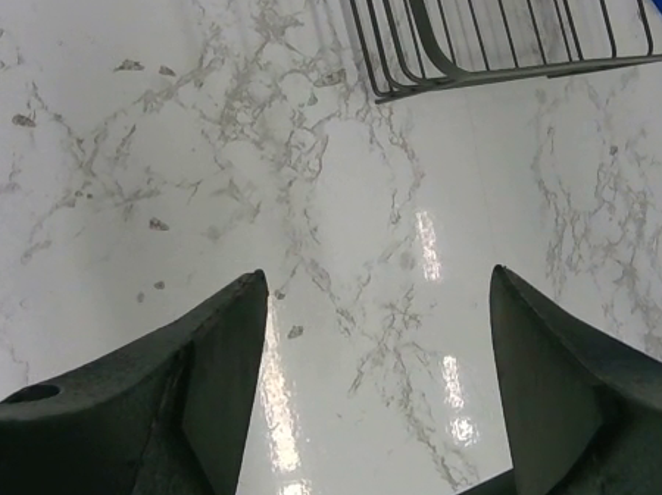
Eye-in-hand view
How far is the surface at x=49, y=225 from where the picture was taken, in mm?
311
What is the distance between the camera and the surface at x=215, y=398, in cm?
11
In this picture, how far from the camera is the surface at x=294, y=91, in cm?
37
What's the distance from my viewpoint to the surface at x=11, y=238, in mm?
304
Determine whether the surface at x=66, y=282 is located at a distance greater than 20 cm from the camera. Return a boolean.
true
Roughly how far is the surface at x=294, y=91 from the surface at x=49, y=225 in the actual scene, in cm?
16
